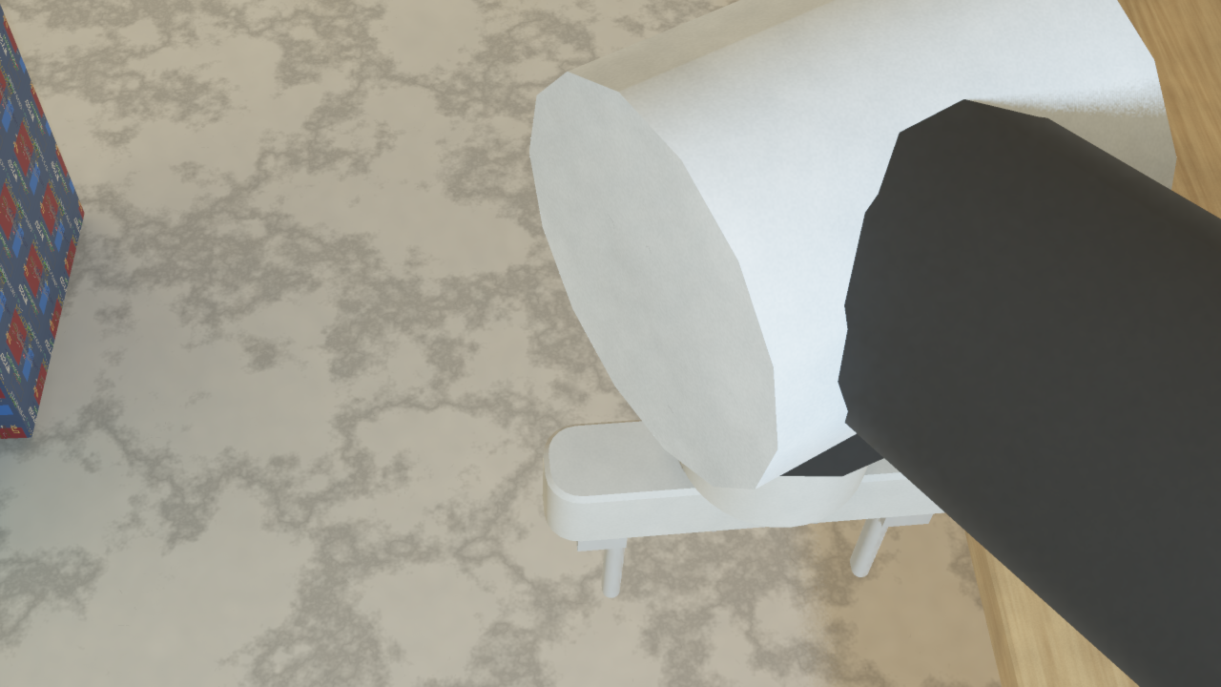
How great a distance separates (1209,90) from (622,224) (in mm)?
771

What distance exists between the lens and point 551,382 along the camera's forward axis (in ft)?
5.30

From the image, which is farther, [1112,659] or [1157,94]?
[1157,94]

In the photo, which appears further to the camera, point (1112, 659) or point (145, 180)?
point (145, 180)

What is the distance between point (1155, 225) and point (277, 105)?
67.96 inches

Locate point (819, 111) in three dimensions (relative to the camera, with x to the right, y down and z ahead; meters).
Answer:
(0.044, -0.049, 0.308)

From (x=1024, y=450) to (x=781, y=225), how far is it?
0.218 feet

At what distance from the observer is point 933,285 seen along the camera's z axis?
290 millimetres

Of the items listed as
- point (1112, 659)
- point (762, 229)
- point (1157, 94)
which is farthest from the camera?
point (1157, 94)

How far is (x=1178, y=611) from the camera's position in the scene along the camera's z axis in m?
0.25

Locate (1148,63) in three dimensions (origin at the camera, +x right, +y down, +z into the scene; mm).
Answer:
(122, -63, 332)

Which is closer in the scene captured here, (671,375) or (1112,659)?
(1112,659)

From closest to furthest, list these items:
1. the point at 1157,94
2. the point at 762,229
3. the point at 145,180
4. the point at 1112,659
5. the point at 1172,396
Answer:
1. the point at 1172,396
2. the point at 1112,659
3. the point at 762,229
4. the point at 1157,94
5. the point at 145,180

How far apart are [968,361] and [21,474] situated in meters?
1.44

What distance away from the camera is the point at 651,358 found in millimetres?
359

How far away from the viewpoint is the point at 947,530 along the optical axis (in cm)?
149.6

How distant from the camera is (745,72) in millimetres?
314

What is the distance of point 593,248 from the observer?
0.36 m

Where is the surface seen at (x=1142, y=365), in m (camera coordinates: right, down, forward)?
(0.094, 0.004, 0.258)

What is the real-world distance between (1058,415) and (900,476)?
19.7 cm

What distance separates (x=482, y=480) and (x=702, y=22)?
1.23 metres

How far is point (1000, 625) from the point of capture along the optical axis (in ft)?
2.44

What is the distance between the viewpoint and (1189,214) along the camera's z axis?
0.29 m
